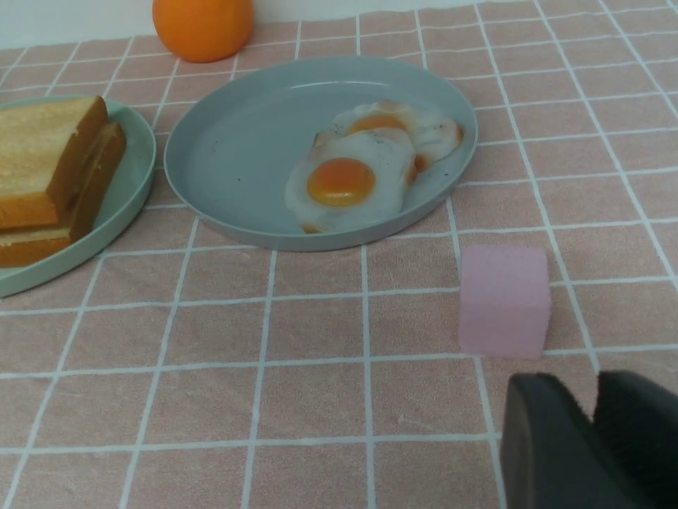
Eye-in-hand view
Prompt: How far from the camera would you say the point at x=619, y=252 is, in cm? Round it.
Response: 38 cm

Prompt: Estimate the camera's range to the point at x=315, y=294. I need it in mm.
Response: 366 mm

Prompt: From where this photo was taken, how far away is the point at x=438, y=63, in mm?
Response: 556 mm

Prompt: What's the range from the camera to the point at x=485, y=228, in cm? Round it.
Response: 40 cm

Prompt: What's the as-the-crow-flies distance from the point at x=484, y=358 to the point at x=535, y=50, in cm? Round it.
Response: 34 cm

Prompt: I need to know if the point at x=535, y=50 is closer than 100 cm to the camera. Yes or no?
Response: Yes

